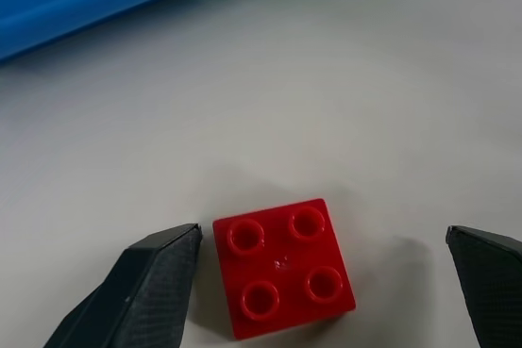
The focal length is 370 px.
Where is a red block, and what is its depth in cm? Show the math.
Pixel: (282, 268)
Edges: (267, 209), (296, 326)
Size in the image = sqrt((296 - 267)^2 + (326 - 209)^2) = 121 px
Physical size ≈ 3.2 cm
Depth = focal length * physical size / size in the image = 370 * 3.2 / 121 = 9.8 cm
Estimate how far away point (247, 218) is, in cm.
10.1
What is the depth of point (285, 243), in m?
0.101
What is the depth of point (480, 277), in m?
0.085
